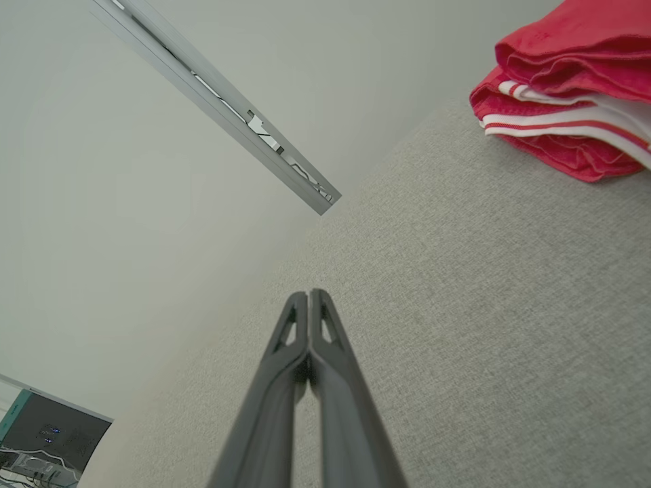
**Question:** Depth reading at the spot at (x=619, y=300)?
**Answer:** About 145 mm.

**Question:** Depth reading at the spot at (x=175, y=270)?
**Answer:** About 786 mm.

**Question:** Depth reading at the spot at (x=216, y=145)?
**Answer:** About 679 mm.

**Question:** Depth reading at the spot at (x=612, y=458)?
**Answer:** About 116 mm.

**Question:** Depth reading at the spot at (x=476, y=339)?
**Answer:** About 176 mm.

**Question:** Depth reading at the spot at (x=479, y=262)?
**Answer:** About 205 mm.

